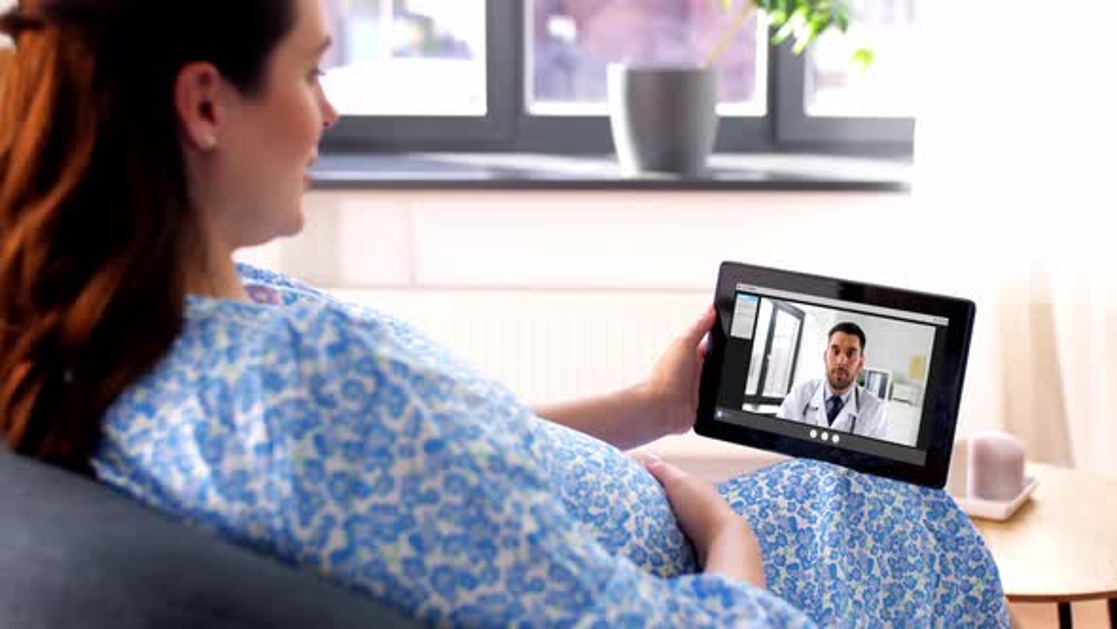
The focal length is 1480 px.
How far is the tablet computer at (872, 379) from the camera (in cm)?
139.8
